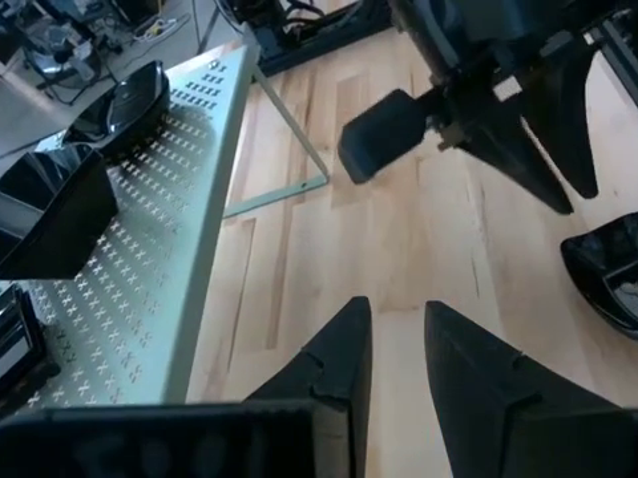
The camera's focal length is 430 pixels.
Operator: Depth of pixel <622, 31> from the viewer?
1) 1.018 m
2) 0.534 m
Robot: 2
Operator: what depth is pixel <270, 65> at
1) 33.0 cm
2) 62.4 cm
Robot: 2
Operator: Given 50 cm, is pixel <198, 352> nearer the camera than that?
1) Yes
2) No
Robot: 1
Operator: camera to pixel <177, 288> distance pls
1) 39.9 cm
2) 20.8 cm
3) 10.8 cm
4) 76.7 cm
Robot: 2
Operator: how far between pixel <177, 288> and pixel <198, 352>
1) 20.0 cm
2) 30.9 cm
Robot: 1
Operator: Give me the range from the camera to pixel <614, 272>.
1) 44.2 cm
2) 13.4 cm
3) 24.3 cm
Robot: 3
